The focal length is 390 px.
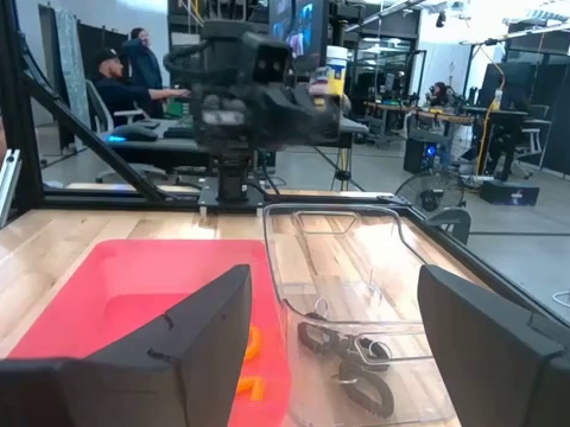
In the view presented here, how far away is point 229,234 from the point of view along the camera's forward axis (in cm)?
65.5

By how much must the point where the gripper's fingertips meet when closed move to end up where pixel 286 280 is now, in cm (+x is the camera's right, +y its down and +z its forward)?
(-1.2, 7.1, 40.7)

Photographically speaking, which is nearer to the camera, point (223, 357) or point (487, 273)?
point (223, 357)

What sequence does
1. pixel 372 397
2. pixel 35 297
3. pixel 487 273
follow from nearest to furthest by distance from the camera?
pixel 372 397 → pixel 35 297 → pixel 487 273

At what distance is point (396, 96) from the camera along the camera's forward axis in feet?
16.66

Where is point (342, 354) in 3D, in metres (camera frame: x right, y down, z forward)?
(0.058, 0.141, 0.381)

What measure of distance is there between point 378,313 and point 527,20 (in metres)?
5.54

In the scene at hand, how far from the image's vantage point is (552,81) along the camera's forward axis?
4.64 meters

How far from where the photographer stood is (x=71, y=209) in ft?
2.36

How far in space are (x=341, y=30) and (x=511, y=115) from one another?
344.5cm

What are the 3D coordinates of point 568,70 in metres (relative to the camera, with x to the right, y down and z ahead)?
(3.450, -1.743, 4.480)

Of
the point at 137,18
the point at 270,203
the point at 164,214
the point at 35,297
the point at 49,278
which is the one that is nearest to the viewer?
the point at 35,297

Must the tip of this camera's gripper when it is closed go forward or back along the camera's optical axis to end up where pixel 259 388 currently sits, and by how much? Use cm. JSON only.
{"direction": "forward", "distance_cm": 21.4}

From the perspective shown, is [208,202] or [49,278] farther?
[208,202]

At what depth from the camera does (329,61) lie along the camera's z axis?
1.10 metres

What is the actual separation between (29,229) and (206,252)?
0.36 meters

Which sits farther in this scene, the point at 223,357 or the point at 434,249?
the point at 434,249

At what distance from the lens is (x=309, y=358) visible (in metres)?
0.37

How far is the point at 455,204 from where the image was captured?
2.80 m

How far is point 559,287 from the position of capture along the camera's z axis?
7.328 feet

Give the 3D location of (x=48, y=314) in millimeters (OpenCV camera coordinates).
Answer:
(-188, 81, 309)

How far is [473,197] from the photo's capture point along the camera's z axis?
4029mm

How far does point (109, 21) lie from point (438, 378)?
5.11m

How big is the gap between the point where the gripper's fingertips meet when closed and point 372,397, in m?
0.27

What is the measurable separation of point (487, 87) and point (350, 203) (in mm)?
4224

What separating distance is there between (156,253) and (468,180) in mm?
4238

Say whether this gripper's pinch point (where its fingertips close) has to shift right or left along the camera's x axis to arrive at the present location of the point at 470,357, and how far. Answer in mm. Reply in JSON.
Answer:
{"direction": "right", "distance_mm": 24}
